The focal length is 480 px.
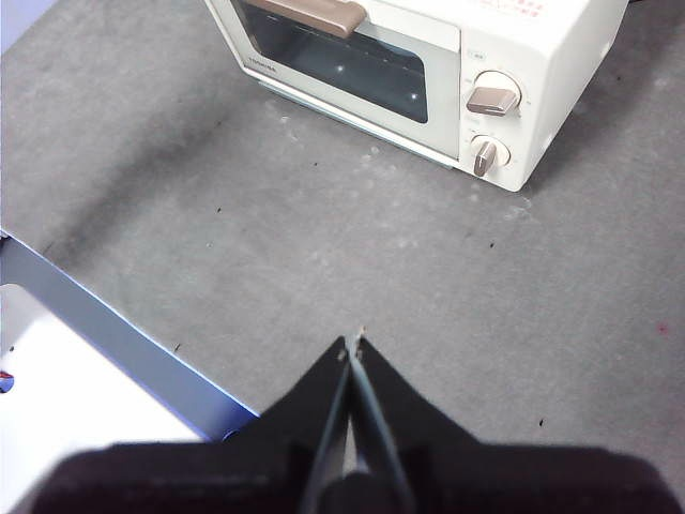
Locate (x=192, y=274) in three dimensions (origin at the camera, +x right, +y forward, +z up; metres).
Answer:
(-0.172, 0.523, -0.021)

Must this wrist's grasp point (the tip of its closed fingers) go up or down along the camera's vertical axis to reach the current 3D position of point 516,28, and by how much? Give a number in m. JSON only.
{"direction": "up", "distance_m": 0.172}

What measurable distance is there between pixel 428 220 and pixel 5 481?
1.601ft

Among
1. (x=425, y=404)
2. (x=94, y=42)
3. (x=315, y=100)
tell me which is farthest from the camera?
(x=94, y=42)

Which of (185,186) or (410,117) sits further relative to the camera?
(185,186)

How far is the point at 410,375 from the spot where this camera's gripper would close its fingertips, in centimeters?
32.0

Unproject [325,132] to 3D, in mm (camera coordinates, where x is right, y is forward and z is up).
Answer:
(-30, 567, 145)

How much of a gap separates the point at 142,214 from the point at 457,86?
38.6 cm

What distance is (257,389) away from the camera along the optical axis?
46.0 centimetres

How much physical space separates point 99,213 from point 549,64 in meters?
0.510

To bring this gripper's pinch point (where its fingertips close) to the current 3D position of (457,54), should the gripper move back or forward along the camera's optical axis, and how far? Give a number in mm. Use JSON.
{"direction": "forward", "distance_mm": 217}

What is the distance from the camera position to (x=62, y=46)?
0.718m

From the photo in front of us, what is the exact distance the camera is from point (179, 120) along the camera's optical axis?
0.617 m

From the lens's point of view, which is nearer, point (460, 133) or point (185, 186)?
point (460, 133)

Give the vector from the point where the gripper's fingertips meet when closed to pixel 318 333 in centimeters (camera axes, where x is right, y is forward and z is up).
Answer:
(-3.2, 33.7, -5.1)

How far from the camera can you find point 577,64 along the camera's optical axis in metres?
0.392

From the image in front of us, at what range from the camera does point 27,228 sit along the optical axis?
59.0cm

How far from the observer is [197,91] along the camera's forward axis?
0.631 m

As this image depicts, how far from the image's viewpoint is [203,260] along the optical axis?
527mm

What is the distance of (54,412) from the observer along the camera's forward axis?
1.583 feet

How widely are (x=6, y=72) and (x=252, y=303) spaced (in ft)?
1.866

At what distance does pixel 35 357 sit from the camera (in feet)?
1.674

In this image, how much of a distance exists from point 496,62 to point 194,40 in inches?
19.32

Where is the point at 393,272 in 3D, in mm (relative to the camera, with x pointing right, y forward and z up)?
(42, 481, -17)

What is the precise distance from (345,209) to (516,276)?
0.188m

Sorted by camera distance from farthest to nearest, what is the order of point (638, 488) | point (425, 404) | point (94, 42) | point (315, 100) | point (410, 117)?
point (94, 42), point (315, 100), point (410, 117), point (425, 404), point (638, 488)

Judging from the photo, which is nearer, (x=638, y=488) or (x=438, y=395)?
(x=638, y=488)
